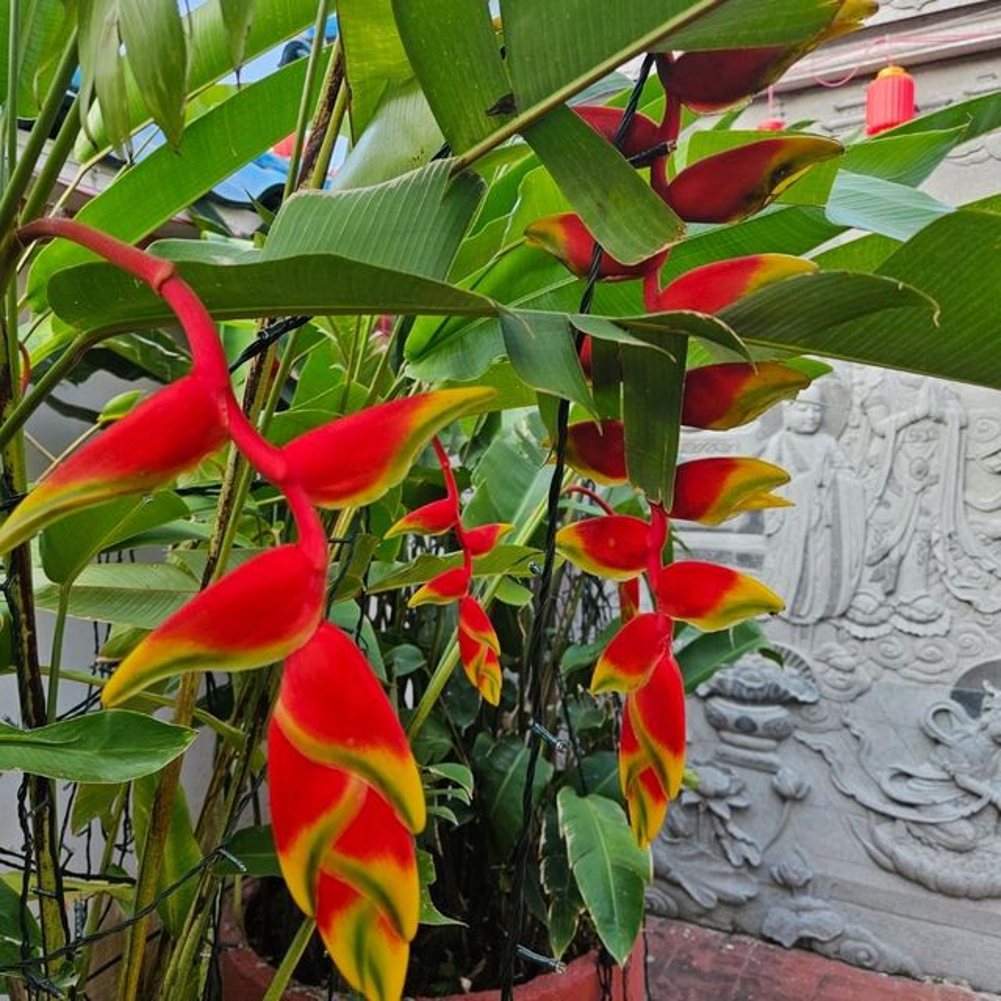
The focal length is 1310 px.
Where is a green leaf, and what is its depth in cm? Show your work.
Position in the image: (185, 169)
Edges: (28, 282), (304, 78)
Size in the image = sqrt((304 - 28)^2 + (282 - 78)^2) = 343 px
Actual size: about 43.7 cm
Depth = focal length * actual size / size in the image = 1310 * 43.7 / 343 = 166.9 cm
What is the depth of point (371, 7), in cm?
138.5
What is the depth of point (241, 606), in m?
0.98
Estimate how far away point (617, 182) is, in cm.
119.0
